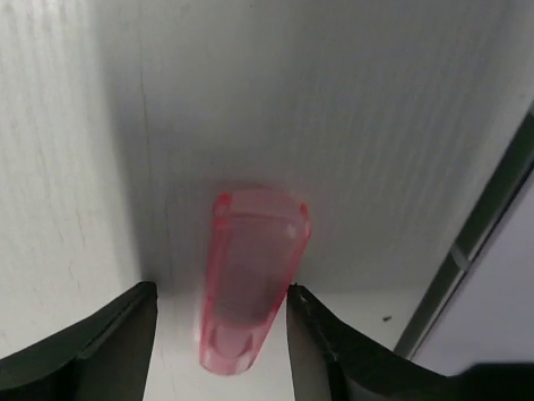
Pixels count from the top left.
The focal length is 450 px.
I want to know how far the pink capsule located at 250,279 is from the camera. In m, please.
0.14 meters
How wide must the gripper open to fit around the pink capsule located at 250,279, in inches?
1 inch
